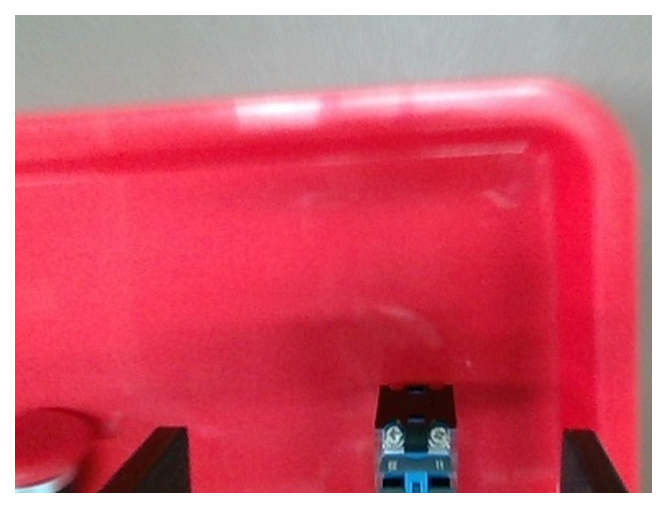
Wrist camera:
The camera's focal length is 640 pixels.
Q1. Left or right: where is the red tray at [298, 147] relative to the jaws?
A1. Should be left.

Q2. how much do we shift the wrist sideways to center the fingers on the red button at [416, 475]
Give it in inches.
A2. Best guess: 0.4 inches right.

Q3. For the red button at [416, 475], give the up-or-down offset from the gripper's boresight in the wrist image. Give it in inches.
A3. Roughly 1.6 inches down.

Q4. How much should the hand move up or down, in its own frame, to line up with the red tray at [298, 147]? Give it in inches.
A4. Estimate: 3.0 inches up.

